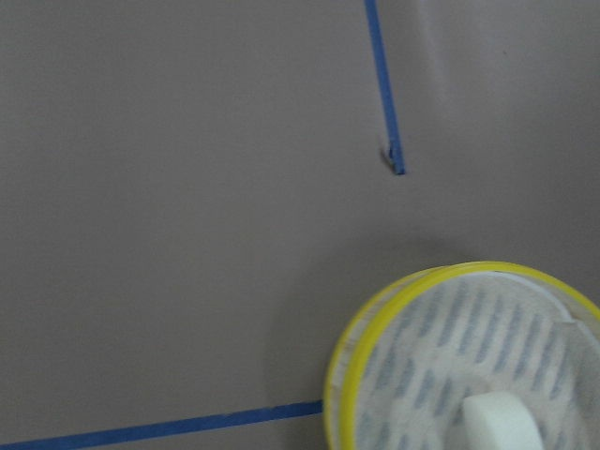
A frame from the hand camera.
In camera coordinates, the point at (x=564, y=151) has a depth of 0.392 meters.
In camera coordinates, the point at (x=372, y=307) has a depth of 0.314 meters.
In camera coordinates, the point at (x=161, y=355) has a depth of 0.325 meters.
In camera coordinates, the point at (x=17, y=228) has a depth of 0.328 meters.
In camera coordinates, the point at (x=37, y=325) has a depth of 0.319 meters.
In camera coordinates, the point at (x=239, y=429) has a depth of 0.323 meters.
From where the picture was taken, the point at (x=466, y=92) is about 0.390 meters away.
